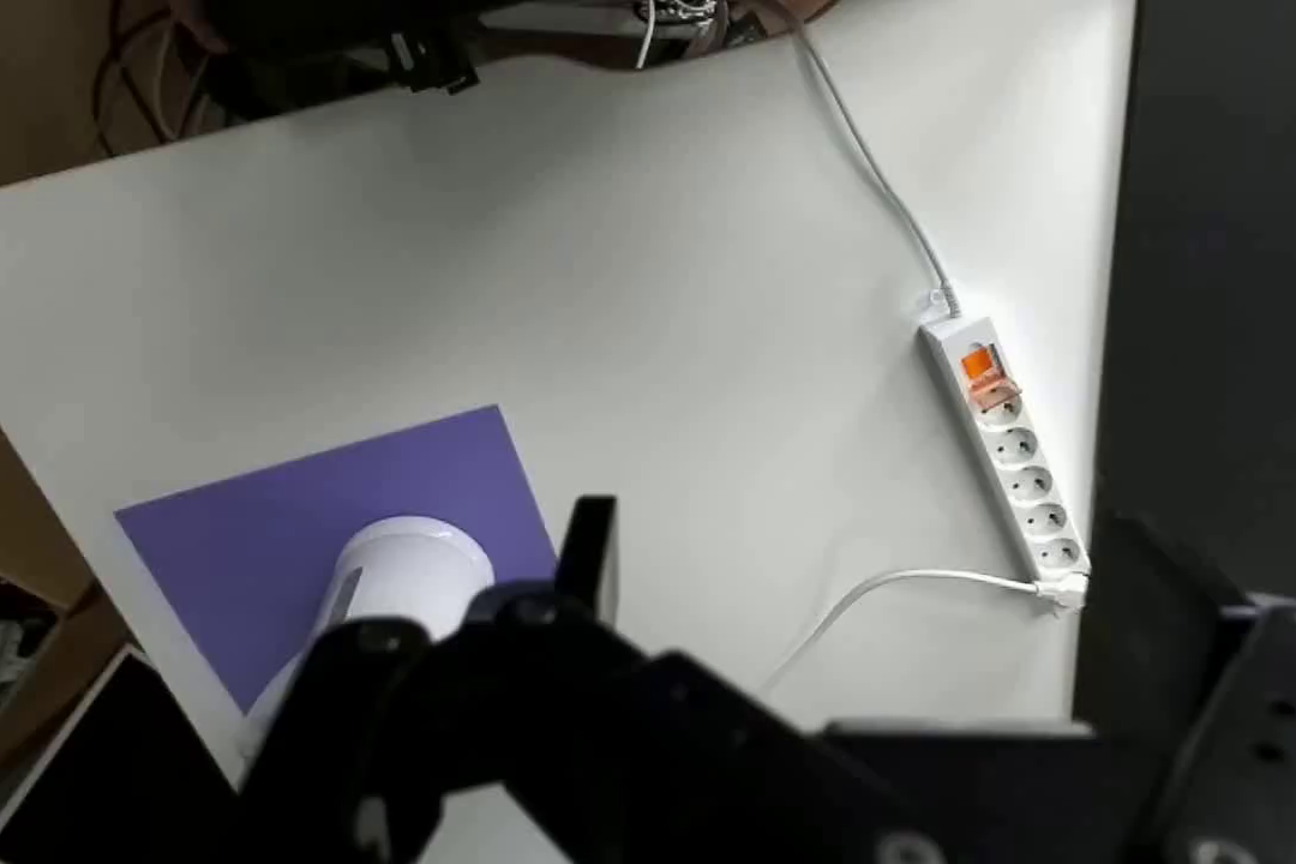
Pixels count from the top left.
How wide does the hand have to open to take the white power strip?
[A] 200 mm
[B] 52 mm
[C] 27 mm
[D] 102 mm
[B]

